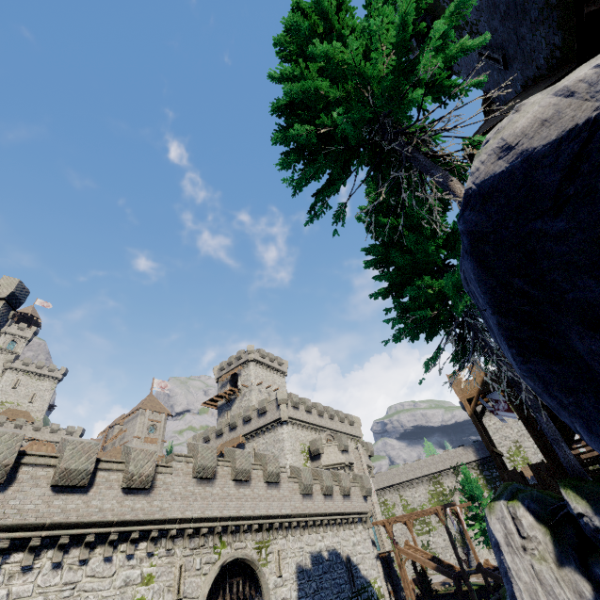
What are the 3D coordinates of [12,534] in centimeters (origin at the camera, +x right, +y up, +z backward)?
(-1094, -894, -1150)

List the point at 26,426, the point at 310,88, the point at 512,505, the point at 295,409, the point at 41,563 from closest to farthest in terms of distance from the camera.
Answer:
the point at 310,88 < the point at 512,505 < the point at 41,563 < the point at 295,409 < the point at 26,426

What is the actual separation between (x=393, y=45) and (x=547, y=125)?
16.7ft

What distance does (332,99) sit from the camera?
617 cm

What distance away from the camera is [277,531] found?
21.1 metres

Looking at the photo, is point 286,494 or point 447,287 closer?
point 447,287

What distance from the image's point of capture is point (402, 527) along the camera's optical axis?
2198 inches

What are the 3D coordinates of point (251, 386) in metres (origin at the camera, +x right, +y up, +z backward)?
(-8.87, -15.73, -54.59)

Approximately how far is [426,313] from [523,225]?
6.39 metres

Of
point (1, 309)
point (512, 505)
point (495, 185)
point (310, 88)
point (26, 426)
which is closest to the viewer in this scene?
point (495, 185)

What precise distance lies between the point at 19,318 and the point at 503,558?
106476 mm

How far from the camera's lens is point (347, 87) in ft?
20.8

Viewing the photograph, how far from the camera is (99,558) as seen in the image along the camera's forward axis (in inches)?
526

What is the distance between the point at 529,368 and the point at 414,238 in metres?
5.83

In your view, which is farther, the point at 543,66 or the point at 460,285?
the point at 543,66

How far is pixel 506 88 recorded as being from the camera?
12347 mm

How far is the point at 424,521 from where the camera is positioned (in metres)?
54.2

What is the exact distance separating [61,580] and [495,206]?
62.7ft

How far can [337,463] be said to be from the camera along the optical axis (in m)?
38.4

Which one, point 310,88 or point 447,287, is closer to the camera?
point 310,88

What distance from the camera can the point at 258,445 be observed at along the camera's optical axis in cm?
4037

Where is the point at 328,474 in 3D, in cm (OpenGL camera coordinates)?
(254, -1570, -2713)

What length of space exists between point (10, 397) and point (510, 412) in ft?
295
